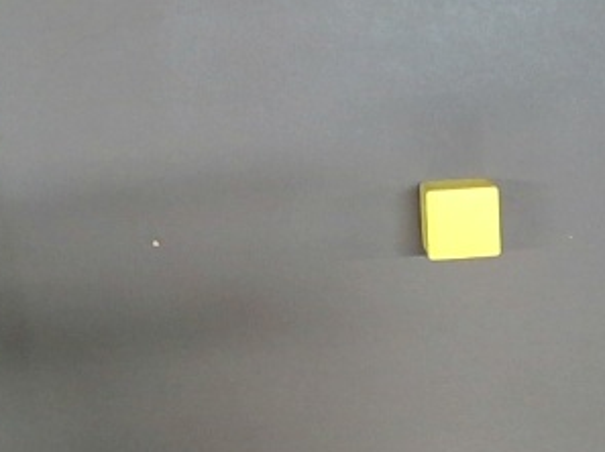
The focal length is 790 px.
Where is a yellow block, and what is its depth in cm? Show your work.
Location: (461, 210)
Edges: (458, 179), (463, 257)
Span in the image = sqrt((463 - 458)**2 + (257 - 179)**2) = 78 px
Actual span ~ 5.4 cm
Distance from the camera = focal length * actual span / span in the image = 790 * 5.4 / 78 = 54.7 cm
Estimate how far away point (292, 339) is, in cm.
61.0
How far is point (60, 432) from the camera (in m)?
0.627
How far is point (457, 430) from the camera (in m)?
0.620
